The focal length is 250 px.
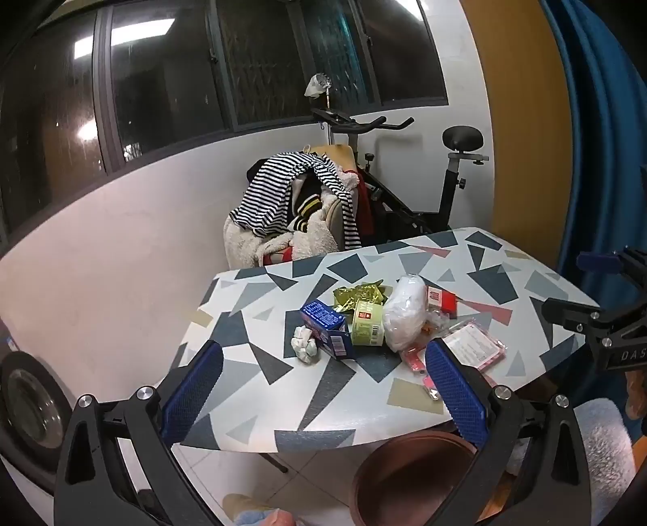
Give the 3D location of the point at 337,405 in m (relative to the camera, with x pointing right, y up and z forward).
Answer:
(0.024, -0.205, 0.335)

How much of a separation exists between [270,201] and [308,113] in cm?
116.5

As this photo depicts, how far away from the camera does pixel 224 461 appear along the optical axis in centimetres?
64.5

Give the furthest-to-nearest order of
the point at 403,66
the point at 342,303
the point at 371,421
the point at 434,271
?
1. the point at 403,66
2. the point at 434,271
3. the point at 342,303
4. the point at 371,421

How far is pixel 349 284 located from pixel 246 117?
4.622ft

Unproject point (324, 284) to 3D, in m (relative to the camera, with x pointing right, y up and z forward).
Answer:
(0.008, -0.040, 0.644)

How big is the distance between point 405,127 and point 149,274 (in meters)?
1.59

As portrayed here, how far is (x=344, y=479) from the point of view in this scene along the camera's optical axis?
1.832 feet

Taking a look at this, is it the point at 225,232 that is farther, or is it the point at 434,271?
the point at 225,232

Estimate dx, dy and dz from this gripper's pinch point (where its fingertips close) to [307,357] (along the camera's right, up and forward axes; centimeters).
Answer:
(-2.3, -11.9, 28.3)

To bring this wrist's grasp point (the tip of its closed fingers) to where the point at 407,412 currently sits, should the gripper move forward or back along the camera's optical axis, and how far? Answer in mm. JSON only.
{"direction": "forward", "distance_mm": 167}

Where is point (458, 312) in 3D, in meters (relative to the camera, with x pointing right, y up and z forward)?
(0.276, -0.087, 0.442)

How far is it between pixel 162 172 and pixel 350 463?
137.0 centimetres

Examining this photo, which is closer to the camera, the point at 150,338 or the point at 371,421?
the point at 371,421

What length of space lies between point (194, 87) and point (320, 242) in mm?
1215

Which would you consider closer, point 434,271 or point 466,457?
point 466,457

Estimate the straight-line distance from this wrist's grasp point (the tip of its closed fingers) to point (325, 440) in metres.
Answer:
0.26

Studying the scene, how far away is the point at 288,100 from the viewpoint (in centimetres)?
158.1

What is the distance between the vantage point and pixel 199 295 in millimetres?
1181

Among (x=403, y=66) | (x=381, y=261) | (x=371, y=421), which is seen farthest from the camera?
(x=403, y=66)

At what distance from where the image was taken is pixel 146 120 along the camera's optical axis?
0.88m

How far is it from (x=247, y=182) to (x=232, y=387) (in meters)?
1.13

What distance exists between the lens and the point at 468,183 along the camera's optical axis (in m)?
1.17

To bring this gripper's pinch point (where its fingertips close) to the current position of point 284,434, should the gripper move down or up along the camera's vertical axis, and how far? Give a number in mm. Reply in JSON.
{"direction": "down", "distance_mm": 207}

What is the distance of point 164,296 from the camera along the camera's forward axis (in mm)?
1032

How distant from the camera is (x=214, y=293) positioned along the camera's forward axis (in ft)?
2.28

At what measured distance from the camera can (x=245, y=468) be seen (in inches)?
24.49
